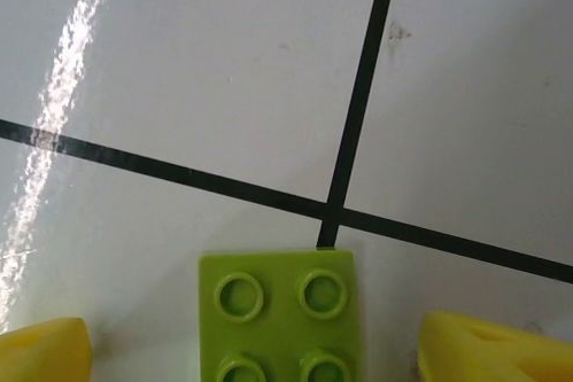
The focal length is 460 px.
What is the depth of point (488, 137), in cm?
10.5
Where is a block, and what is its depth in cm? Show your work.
Pixel: (280, 347)
Endpoints: (201, 349), (359, 345)
Span in pixels = √((359 - 201)² + (349 - 345)²) = 158 px
Real span ≈ 3.1 cm
Depth = focal length · real span / span in pixels = 460 · 3.1 / 158 = 9.0 cm
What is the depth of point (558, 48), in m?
0.107
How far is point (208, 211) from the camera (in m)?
0.100
